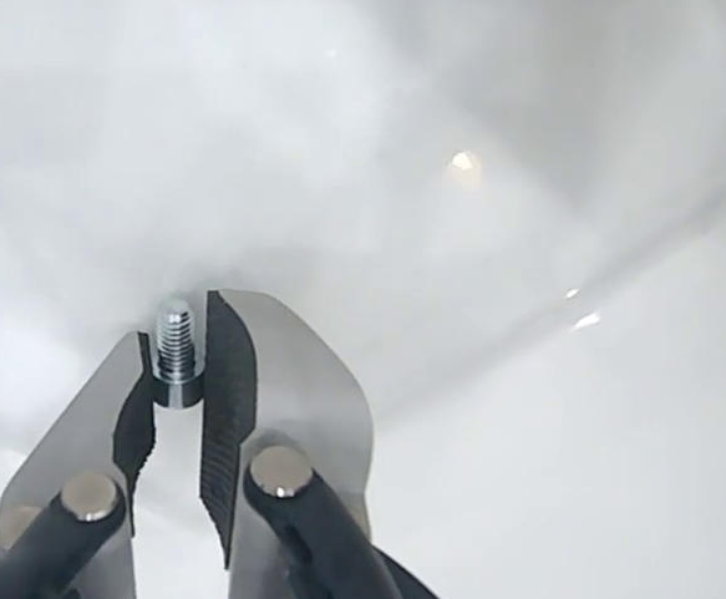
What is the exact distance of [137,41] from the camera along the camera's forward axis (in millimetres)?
93

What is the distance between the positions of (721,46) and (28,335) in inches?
5.77

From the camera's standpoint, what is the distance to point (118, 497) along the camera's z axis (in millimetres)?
79

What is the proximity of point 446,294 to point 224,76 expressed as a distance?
67 mm

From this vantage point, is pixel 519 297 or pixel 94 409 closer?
pixel 94 409

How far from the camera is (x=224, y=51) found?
0.098 m

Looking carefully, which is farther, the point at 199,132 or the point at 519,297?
the point at 519,297

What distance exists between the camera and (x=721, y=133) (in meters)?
0.128

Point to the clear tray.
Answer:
[547,23]

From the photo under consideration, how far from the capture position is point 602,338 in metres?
0.152

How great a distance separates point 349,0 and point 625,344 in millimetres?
102

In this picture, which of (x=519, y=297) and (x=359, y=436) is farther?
(x=519, y=297)

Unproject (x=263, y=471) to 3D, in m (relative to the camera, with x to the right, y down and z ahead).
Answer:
(-0.014, 0.025, 0.085)

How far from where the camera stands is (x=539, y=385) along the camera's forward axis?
0.516ft

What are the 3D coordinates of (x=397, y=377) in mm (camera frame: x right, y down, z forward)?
(8, 20, 149)

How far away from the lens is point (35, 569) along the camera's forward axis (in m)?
0.067

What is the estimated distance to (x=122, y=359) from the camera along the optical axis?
0.111 m

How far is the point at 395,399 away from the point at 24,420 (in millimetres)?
94
